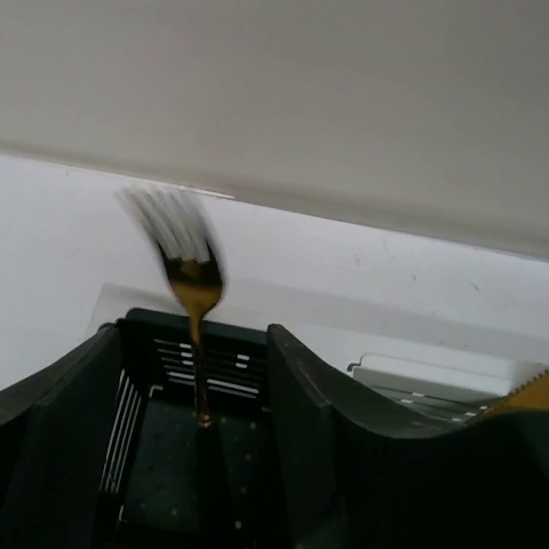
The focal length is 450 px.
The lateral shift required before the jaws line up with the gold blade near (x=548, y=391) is 11.3cm to the right.
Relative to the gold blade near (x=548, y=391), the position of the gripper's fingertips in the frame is higher.
